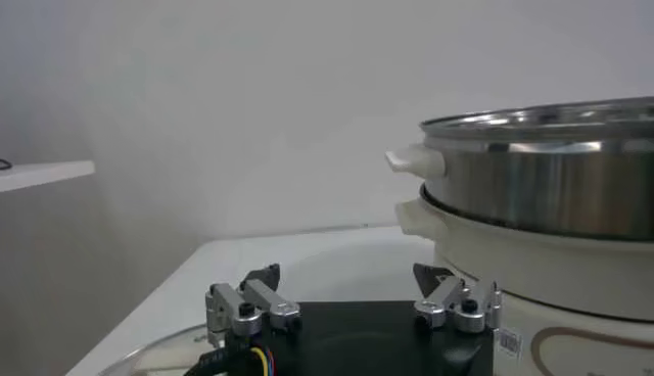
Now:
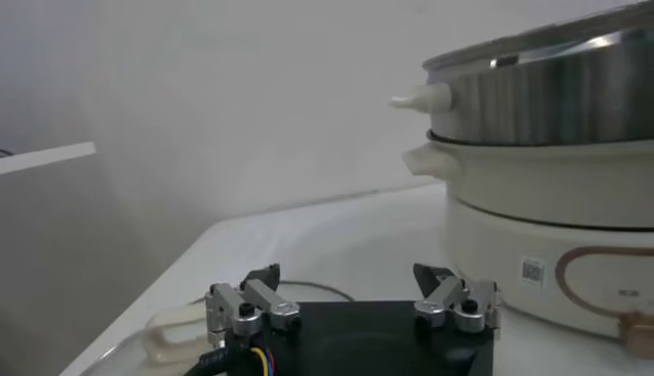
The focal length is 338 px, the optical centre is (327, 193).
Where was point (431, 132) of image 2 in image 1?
[424, 188]
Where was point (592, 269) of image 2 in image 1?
[565, 349]
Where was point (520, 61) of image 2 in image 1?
[511, 150]
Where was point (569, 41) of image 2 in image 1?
[557, 141]
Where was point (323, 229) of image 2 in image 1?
[312, 261]
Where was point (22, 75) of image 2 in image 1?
[26, 81]
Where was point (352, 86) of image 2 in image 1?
[351, 121]
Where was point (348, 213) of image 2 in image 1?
[339, 245]
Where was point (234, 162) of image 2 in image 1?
[229, 185]
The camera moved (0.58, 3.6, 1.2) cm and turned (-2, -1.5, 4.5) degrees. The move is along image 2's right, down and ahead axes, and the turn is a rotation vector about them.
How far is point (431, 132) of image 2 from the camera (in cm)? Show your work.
Same point in image 1: (424, 188)
Lens distortion: small
With the camera's turn undone = (424, 188) rotated by (2, 1.5, -4.5) degrees = (433, 168)
Parallax in y = 168 - 132 = 36 px
Pixels from centre = 168 - 193 = -25 px
Depth = (focal length · move down - pixels from centre · move ahead) / parallax = (338 · 3.6 - (-25) · 1.2) / 36 = (1216.8 - (-30)) / 36 = 1246.8 / 36 = 34.6 cm
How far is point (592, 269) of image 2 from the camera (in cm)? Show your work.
Same point in image 1: (565, 349)
Lens distortion: small
With the camera's turn undone = (565, 349) rotated by (2, 1.5, -4.5) degrees = (586, 318)
Parallax in y = 318 - 269 = 49 px
Pixels from centre = 318 - 193 = 125 px
Depth = (focal length · move down - pixels from centre · move ahead) / parallax = (338 · 3.6 - 125 · 1.2) / 49 = (1216.8 - 150) / 49 = 1066.8 / 49 = 21.8 cm
